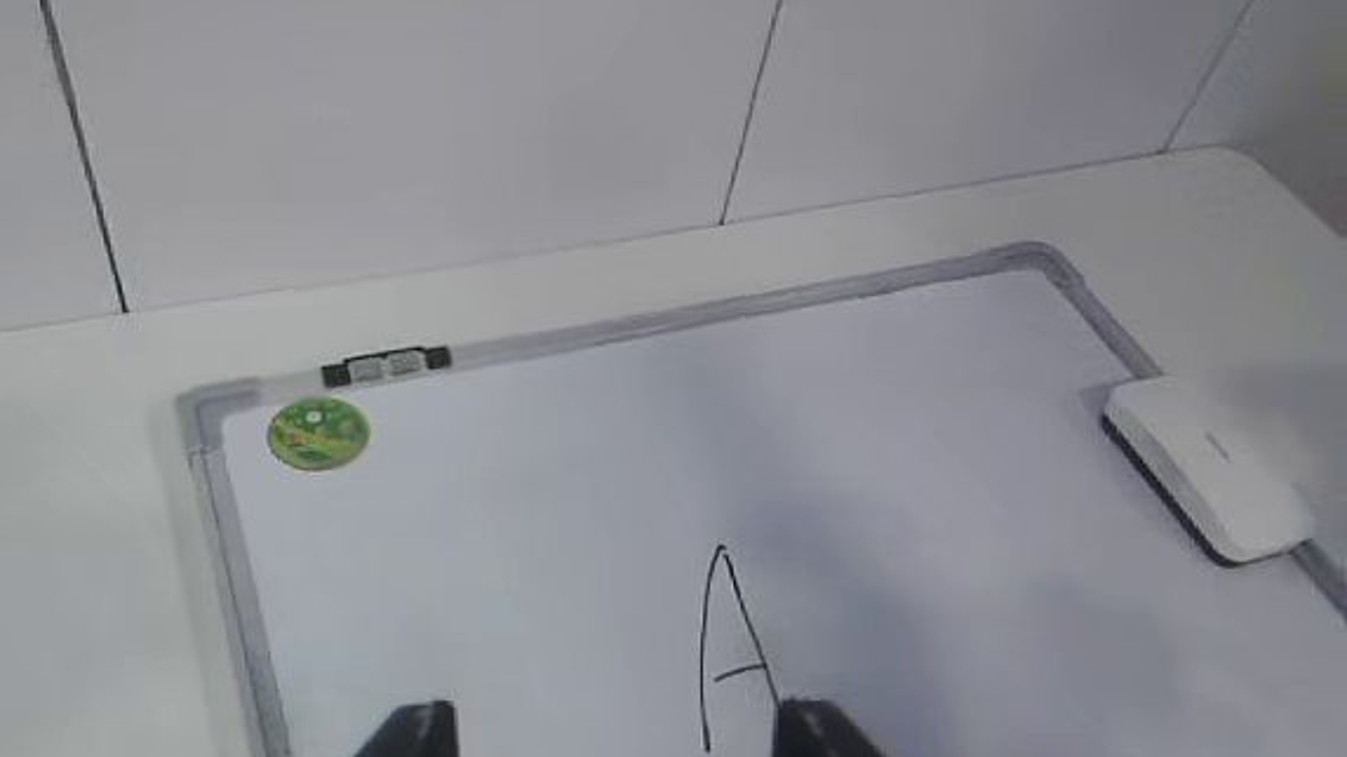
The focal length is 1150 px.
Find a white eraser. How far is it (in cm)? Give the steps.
Pixel: (1244, 513)
Edge pixels: (1135, 382), (1280, 552)
Size in pixels = √((1280 − 1135)² + (552 − 382)²) = 223 px
True size ≈ 12.6 cm
Depth = focal length × true size / size in pixels = 1150 × 12.6 / 223 = 65.0 cm
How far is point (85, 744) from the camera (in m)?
0.52
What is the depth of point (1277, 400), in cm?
74.0
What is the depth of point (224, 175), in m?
0.63
